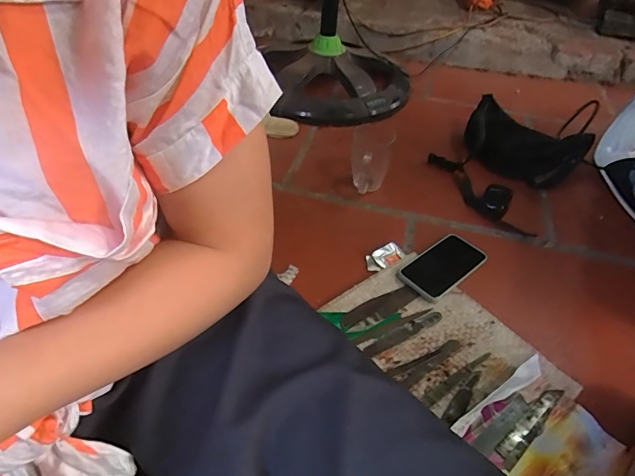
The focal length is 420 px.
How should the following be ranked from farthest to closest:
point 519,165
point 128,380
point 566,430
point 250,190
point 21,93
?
point 519,165 > point 566,430 > point 128,380 > point 250,190 > point 21,93

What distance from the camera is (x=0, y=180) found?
0.17m

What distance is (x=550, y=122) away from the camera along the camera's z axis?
3.400 ft

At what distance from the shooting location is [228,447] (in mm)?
280

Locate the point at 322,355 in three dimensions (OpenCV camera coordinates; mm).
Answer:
(4, 87, 314)

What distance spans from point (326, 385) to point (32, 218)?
199 mm

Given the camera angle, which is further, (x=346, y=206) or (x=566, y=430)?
(x=346, y=206)

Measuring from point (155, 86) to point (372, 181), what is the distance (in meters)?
0.67

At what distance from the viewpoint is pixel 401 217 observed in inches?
30.56

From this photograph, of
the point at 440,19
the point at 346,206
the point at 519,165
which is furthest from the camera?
the point at 440,19

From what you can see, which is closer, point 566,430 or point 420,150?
point 566,430

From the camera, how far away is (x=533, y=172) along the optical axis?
2.944ft

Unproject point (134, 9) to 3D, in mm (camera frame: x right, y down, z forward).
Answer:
(-74, -93, 173)

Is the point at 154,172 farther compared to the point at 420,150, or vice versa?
the point at 420,150

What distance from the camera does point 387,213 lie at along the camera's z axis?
778 mm

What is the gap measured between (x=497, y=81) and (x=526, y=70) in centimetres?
8.9

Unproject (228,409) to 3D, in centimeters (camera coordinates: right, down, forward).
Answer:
(-6.1, 11.8, 29.1)

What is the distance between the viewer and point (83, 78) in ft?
0.58

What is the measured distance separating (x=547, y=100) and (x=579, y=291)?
2.086 ft

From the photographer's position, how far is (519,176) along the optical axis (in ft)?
2.98

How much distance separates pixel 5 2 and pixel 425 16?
1.30 metres

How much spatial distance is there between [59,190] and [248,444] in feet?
0.63

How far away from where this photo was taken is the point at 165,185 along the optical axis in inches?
9.43
